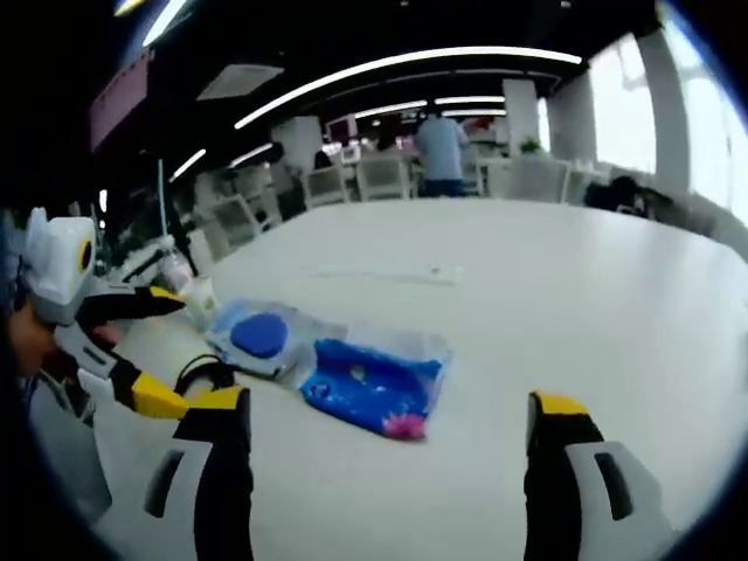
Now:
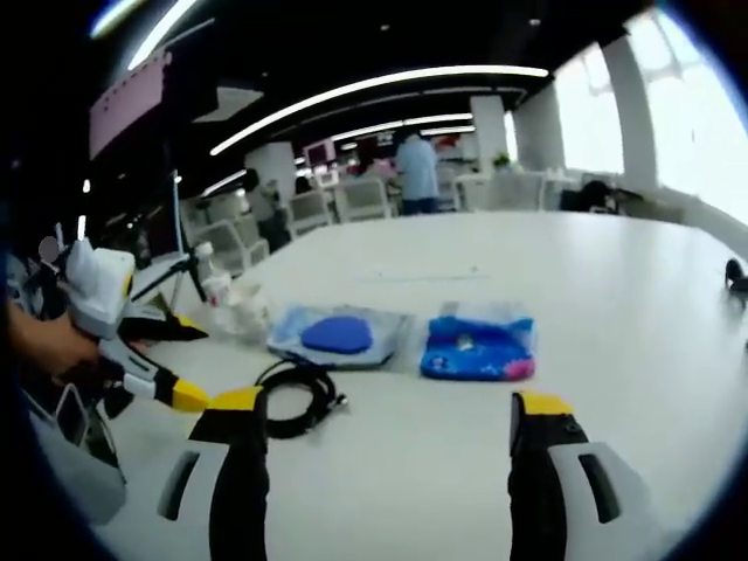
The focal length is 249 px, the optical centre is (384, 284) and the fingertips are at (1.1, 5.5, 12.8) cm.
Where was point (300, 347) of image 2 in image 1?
[227, 342]
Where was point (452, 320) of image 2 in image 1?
[341, 346]
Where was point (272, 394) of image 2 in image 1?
[192, 385]
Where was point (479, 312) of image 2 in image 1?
[382, 341]
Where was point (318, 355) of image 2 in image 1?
[235, 354]
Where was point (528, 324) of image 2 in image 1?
[435, 368]
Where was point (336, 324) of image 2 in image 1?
[258, 323]
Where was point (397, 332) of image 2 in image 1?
[305, 342]
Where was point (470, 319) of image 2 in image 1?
[367, 348]
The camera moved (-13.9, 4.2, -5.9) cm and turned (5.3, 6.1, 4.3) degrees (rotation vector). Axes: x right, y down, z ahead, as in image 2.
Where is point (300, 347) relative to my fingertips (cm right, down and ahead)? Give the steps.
In image 1: (227, 342)
Lens distortion: too large to triangulate
Depth by eye ≈ 33.5 cm
Right of the camera ≈ -12.1 cm
Down from the camera ≈ 9.1 cm
Offset = (right, down, depth) - fingertips = (-12.1, 9.1, 33.5) - (1.1, 5.5, 12.8) = (-13.2, 3.6, 20.7) cm
Between the fingers? no
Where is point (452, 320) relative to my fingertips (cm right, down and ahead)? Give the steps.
In image 1: (341, 346)
Lens distortion: small
Corrected for the turn = (341, 346) rotated by (-5.3, -6.1, -4.3) degrees = (317, 377)
Disparity in x = 317 - 452 = -135 px
Pixels from centre = 317 - 384 = -67 px
Depth = (focal length × move right - pixels from centre × move ahead) / disparity = (249 × (-13.9) - (-67) × (-5.9)) / (-135) = (-3461.1 - 395.3) / (-135) = -3856.4 / (-135) = 28.6 cm
Right of the camera ≈ 8.1 cm
Down from the camera ≈ 4.3 cm
Offset = (right, down, depth) - fingertips = (8.1, 4.3, 28.6) - (1.1, 5.5, 12.8) = (7.0, -1.2, 15.8) cm
Between the fingers? no
